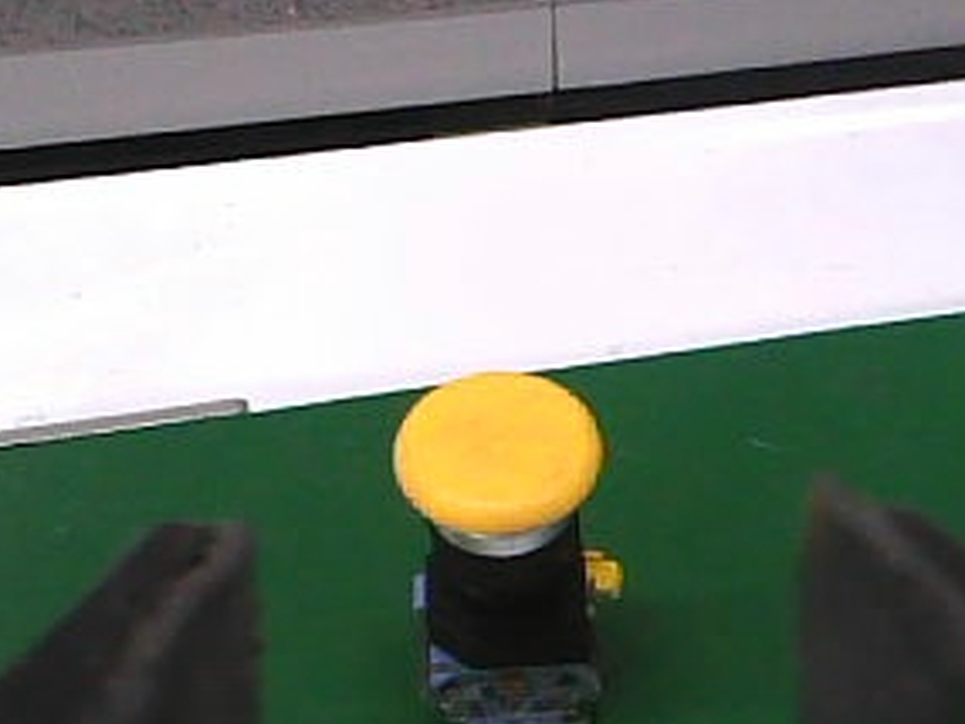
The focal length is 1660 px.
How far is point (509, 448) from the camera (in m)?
0.301
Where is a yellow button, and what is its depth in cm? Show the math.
Position in the image: (502, 448)
Edge pixels: (394, 453), (601, 453)
Size in the image = 601 − 394 = 207 px
Actual size ≈ 3.8 cm
Depth = focal length × actual size ÷ size in the image = 1660 × 3.8 ÷ 207 = 30.5 cm
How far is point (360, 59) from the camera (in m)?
0.584
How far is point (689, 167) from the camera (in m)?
0.583
